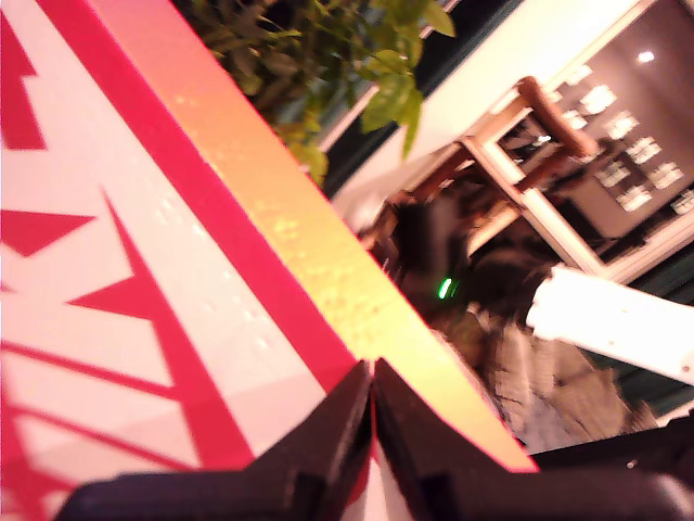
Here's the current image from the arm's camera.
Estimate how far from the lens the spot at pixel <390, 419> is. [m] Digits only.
0.098
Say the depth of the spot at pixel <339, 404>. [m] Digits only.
0.103
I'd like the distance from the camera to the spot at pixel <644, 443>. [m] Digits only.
0.458
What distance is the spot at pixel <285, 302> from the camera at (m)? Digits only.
0.146
